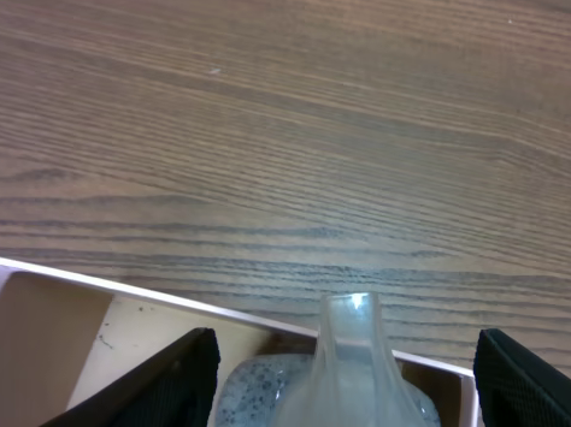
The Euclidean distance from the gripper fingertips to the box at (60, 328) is 167 mm.
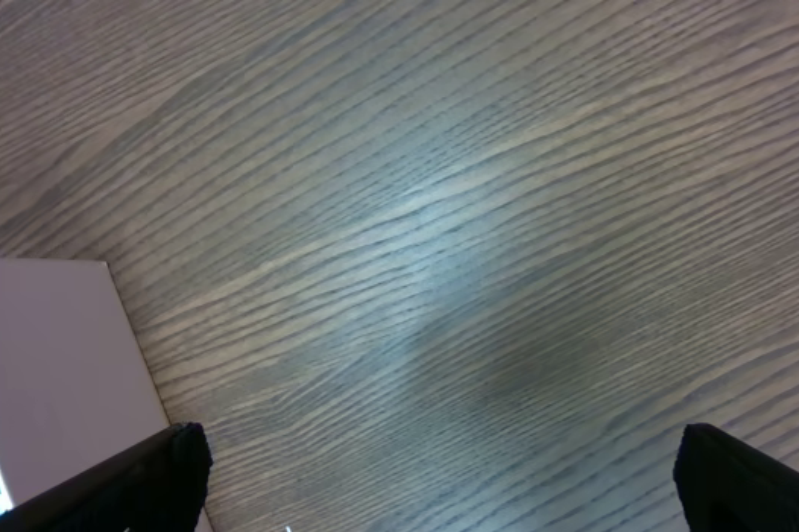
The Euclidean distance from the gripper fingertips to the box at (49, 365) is 228 mm.
